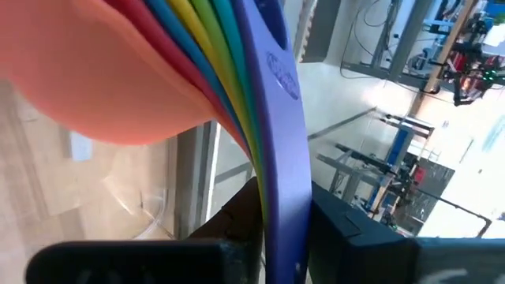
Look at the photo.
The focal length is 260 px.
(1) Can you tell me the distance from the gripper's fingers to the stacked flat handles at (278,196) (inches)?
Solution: 1.7 inches
